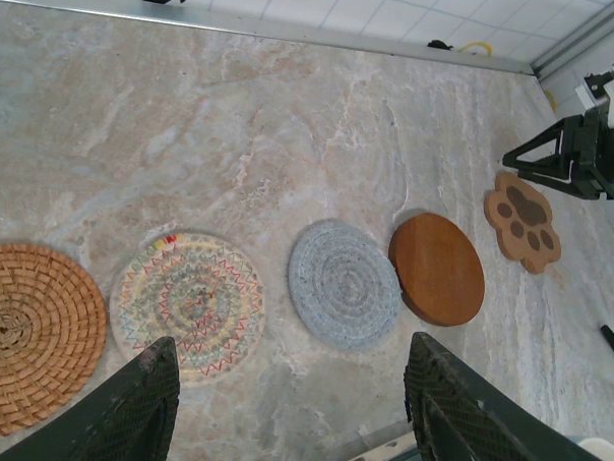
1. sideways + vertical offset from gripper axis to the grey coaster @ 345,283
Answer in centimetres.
right by 4.6cm; down by 12.8cm
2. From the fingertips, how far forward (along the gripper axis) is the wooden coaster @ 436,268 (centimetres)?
around 24.2cm
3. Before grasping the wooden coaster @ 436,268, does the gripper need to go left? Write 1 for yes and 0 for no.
0
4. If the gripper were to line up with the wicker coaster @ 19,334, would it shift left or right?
left
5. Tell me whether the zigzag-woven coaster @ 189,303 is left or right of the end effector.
left
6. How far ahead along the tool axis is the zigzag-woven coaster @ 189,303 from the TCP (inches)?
around 5.8in
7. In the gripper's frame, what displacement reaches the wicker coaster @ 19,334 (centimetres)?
left by 15.8cm; down by 9.2cm; forward by 10.2cm
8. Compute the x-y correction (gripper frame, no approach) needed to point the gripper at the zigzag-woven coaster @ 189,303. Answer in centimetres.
left by 6.9cm; down by 10.5cm
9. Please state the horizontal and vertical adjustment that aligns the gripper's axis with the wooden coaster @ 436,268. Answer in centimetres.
right by 13.8cm; down by 14.1cm
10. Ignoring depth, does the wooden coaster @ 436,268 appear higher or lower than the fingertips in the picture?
higher
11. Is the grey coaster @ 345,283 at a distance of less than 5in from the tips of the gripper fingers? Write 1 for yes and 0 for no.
0
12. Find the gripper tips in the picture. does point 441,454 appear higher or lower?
lower
